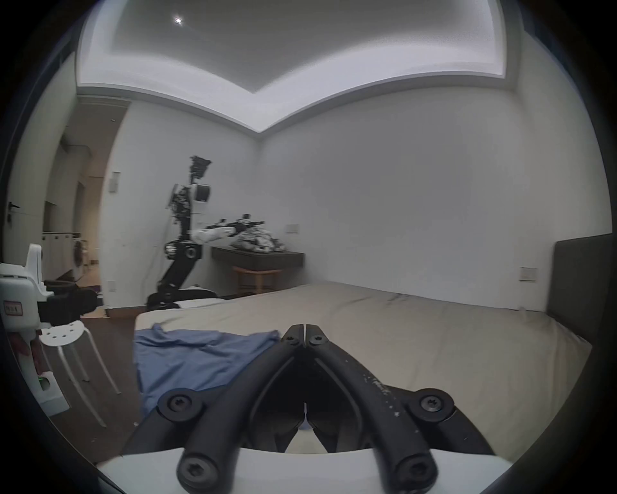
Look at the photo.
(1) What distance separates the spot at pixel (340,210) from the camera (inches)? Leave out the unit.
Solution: 62.3
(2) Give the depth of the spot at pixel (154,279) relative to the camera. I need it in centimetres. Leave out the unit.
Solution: 144.2
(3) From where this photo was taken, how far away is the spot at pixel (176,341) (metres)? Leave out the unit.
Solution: 0.437
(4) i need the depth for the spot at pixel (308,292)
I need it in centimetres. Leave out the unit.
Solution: 124.1
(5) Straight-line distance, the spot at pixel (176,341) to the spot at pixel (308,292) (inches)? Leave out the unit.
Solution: 35.8
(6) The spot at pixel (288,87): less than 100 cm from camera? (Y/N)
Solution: N
